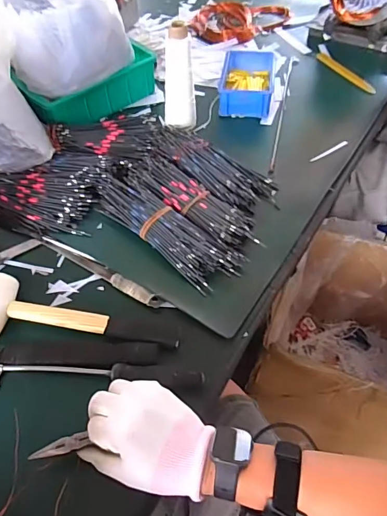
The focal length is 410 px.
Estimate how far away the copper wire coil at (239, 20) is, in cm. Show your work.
Opposite edges: (188, 23), (288, 21)
True size ≈ 23.9 cm
Size in pixels = √((288 − 188)² + (23 − 21)²) = 100 px
Depth = focal length × true size ÷ size in pixels = 410 × 23.9 ÷ 100 = 98.0 cm
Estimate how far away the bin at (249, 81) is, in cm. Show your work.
Opposite edges: (246, 49), (246, 118)
True size ≈ 13.2 cm
Size in pixels = 118 − 49 = 69 px
Depth = focal length × true size ÷ size in pixels = 410 × 13.2 ÷ 69 = 78.4 cm
